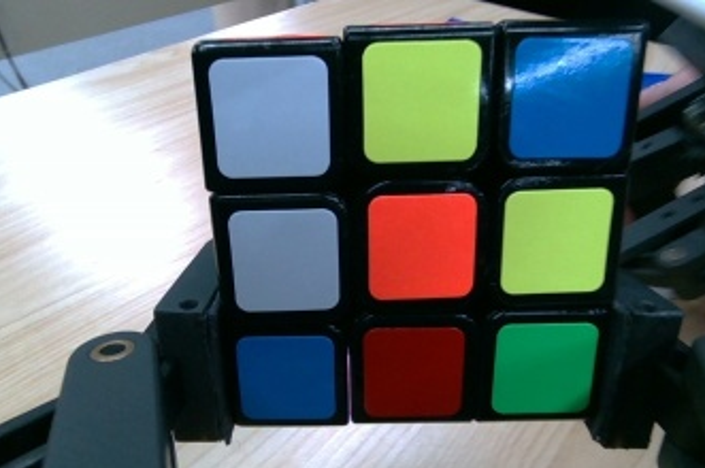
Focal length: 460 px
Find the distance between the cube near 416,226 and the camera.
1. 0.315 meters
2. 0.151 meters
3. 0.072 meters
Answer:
3
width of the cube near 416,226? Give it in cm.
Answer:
1.7 centimeters.
